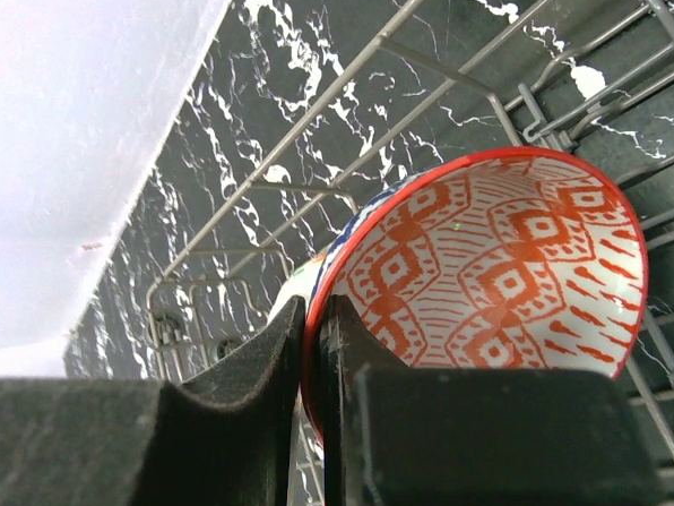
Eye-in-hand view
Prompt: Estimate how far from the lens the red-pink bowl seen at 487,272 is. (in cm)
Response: 17cm

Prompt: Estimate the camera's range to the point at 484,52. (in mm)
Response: 234mm

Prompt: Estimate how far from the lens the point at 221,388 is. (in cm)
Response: 7cm

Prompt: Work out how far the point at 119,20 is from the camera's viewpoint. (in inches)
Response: 16in

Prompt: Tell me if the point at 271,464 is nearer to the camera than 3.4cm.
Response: no

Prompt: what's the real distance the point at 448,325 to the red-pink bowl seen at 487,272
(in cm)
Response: 3cm

